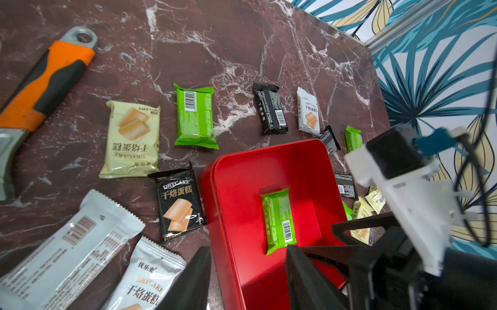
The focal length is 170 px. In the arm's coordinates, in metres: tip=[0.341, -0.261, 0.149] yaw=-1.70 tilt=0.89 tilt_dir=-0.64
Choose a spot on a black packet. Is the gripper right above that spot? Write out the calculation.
Black packet: pixel (271, 114)
Where the gripper would land: (193, 230)
Offset right in the image ≈ 0.112 m
Offset up in the image ≈ 0.159 m
Image right, in the arm's axes = (cos(yaw), sin(yaw)) = (cos(-1.70), sin(-1.70)) = (-0.129, -0.992)
Image up, in the arm's axes = (-sin(yaw), cos(yaw)) = (0.992, -0.129)
Move = offset right × image right + offset up × image up = 0.112 × (-0.129, -0.992) + 0.159 × (0.992, -0.129) = (0.143, -0.132) m
Goal = tip + move = (0.341, -0.261) + (0.143, -0.132) = (0.484, -0.393) m
Length of the move = √(0.143² + (-0.132)²) = 0.195 m
Lined up (within 0.02 m)? 0.195 ≥ 0.02, so no
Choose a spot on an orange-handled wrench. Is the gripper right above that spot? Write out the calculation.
Orange-handled wrench: pixel (59, 68)
Where the gripper would land: (193, 230)
Offset right in the image ≈ -0.137 m
Offset up in the image ≈ 0.143 m
Image right, in the arm's axes = (cos(yaw), sin(yaw)) = (cos(-1.70), sin(-1.70)) = (-0.129, -0.992)
Image up, in the arm's axes = (-sin(yaw), cos(yaw)) = (0.992, -0.129)
Move = offset right × image right + offset up × image up = -0.137 × (-0.129, -0.992) + 0.143 × (0.992, -0.129) = (0.160, 0.117) m
Goal = tip + move = (0.341, -0.261) + (0.160, 0.117) = (0.501, -0.144) m
Length of the move = √(0.160² + 0.117²) = 0.198 m
Lined up (within 0.02 m)? 0.198 ≥ 0.02, so no
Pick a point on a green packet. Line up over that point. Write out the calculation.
Green packet: pixel (195, 133)
Where the gripper would land: (193, 230)
Offset right in the image ≈ -0.006 m
Offset up in the image ≈ 0.105 m
Image right, in the arm's axes = (cos(yaw), sin(yaw)) = (cos(-1.70), sin(-1.70)) = (-0.129, -0.992)
Image up, in the arm's axes = (-sin(yaw), cos(yaw)) = (0.992, -0.129)
Move = offset right × image right + offset up × image up = -0.006 × (-0.129, -0.992) + 0.105 × (0.992, -0.129) = (0.105, -0.008) m
Goal = tip + move = (0.341, -0.261) + (0.105, -0.008) = (0.446, -0.269) m
Length of the move = √(0.105² + (-0.008)²) = 0.105 m
Already lined up (within 0.02 m)? 0.105 ≥ 0.02, so no
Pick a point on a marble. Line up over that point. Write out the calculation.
Marble: pixel (221, 44)
Where the gripper would land: (193, 230)
Offset right in the image ≈ 0.027 m
Offset up in the image ≈ 0.262 m
Image right, in the arm's axes = (cos(yaw), sin(yaw)) = (cos(-1.70), sin(-1.70)) = (-0.129, -0.992)
Image up, in the arm's axes = (-sin(yaw), cos(yaw)) = (0.992, -0.129)
Move = offset right × image right + offset up × image up = 0.027 × (-0.129, -0.992) + 0.262 × (0.992, -0.129) = (0.256, -0.061) m
Goal = tip + move = (0.341, -0.261) + (0.256, -0.061) = (0.597, -0.322) m
Length of the move = √(0.256² + (-0.061)²) = 0.263 m
Already lined up (within 0.02 m)? 0.263 ≥ 0.02, so no
